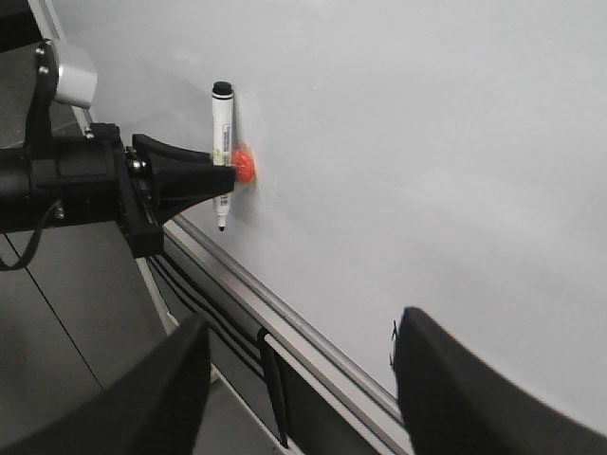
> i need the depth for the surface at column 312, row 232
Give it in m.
0.358 meters.
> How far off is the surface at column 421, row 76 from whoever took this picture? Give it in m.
0.216 meters.
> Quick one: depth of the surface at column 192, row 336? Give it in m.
0.097 meters.
